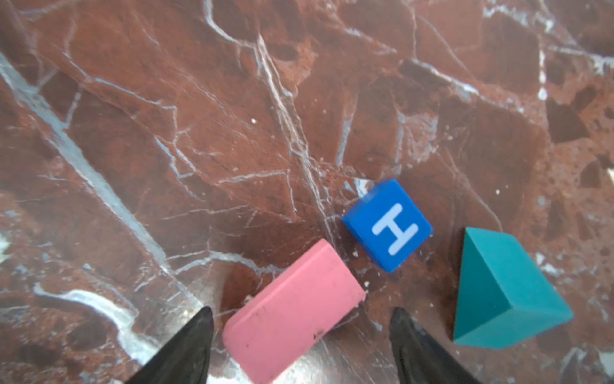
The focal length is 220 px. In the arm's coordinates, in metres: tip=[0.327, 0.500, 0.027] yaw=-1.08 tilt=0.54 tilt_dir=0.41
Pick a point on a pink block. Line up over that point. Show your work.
Pink block: pixel (292, 309)
Where the gripper would land: (296, 315)
Gap right in the picture ≈ -0.002 m
Gap up in the picture ≈ 0.002 m
Picture right, in the arm's axes = (cos(yaw), sin(yaw)) = (cos(-1.08), sin(-1.08)) = (0.471, -0.882)
Picture up, in the arm's axes = (-sin(yaw), cos(yaw)) = (0.882, 0.471)
Move = gap right * picture right + gap up * picture up = -0.002 * (0.471, -0.882) + 0.002 * (0.882, 0.471) = (0.001, 0.003) m
Target = tip + move = (0.327, 0.500) + (0.001, 0.003) = (0.328, 0.503) m
Length of the move = sqrt(0.001^2 + 0.003^2) = 0.003 m
Lined up before moving (within 0.02 m)? 0.003 < 0.02, so yes
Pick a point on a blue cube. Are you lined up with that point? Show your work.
Blue cube: pixel (387, 226)
Where the gripper would land: (296, 315)
Gap right in the picture ≈ 0.042 m
Gap up in the picture ≈ 0.036 m
Picture right, in the arm's axes = (cos(yaw), sin(yaw)) = (cos(-1.08), sin(-1.08)) = (0.471, -0.882)
Picture up, in the arm's axes = (-sin(yaw), cos(yaw)) = (0.882, 0.471)
Move = gap right * picture right + gap up * picture up = 0.042 * (0.471, -0.882) + 0.036 * (0.882, 0.471) = (0.052, -0.020) m
Target = tip + move = (0.327, 0.500) + (0.052, -0.020) = (0.379, 0.480) m
Length of the move = sqrt(0.052^2 + (-0.020)^2) = 0.056 m
Lined up (within 0.02 m)? 0.056 >= 0.02, so no
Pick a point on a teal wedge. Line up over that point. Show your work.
Teal wedge: pixel (504, 292)
Where the gripper would land: (296, 315)
Gap right in the picture ≈ 0.092 m
Gap up in the picture ≈ 0.010 m
Picture right, in the arm's axes = (cos(yaw), sin(yaw)) = (cos(-1.08), sin(-1.08)) = (0.471, -0.882)
Picture up, in the arm's axes = (-sin(yaw), cos(yaw)) = (0.882, 0.471)
Move = gap right * picture right + gap up * picture up = 0.092 * (0.471, -0.882) + 0.010 * (0.882, 0.471) = (0.052, -0.076) m
Target = tip + move = (0.327, 0.500) + (0.052, -0.076) = (0.379, 0.424) m
Length of the move = sqrt(0.052^2 + (-0.076)^2) = 0.092 m
Lined up before moving (within 0.02 m)? 0.092 >= 0.02, so no
